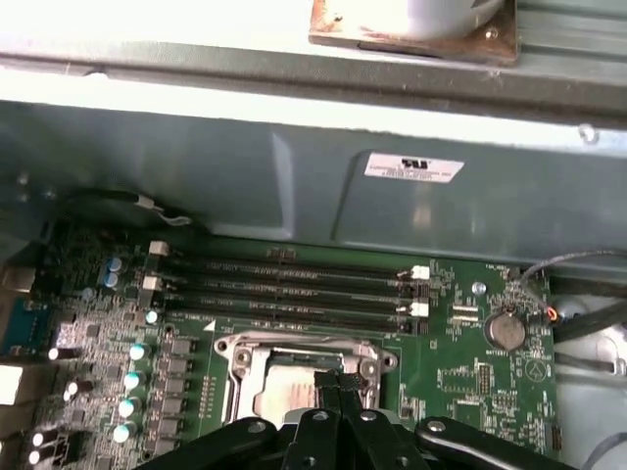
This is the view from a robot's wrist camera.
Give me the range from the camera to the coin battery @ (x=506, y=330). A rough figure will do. The z-distance from the camera to the coin battery @ (x=506, y=330) is 218 millimetres.
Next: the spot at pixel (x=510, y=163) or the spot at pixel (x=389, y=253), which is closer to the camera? When the spot at pixel (x=510, y=163) and the spot at pixel (x=389, y=253) are compared by distance to the camera, the closer is the spot at pixel (x=510, y=163).
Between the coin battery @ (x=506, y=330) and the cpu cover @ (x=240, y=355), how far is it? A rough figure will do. The direct distance between the cpu cover @ (x=240, y=355) and the coin battery @ (x=506, y=330) works out to 150 millimetres.
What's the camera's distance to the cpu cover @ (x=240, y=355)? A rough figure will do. Measured from the camera, the cpu cover @ (x=240, y=355) is 213 millimetres away.
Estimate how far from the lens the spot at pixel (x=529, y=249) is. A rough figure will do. The spot at pixel (x=529, y=249) has a depth from the camera of 207 millimetres.
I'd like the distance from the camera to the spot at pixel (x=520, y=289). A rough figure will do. The depth of the spot at pixel (x=520, y=289) is 231 millimetres.
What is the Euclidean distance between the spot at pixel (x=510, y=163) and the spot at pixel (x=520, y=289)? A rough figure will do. Taking depth into account, the spot at pixel (x=510, y=163) and the spot at pixel (x=520, y=289) are 139 millimetres apart.
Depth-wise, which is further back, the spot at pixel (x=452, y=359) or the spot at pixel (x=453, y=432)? Between the spot at pixel (x=452, y=359) and the spot at pixel (x=453, y=432), the object deeper in the scene is the spot at pixel (x=452, y=359).
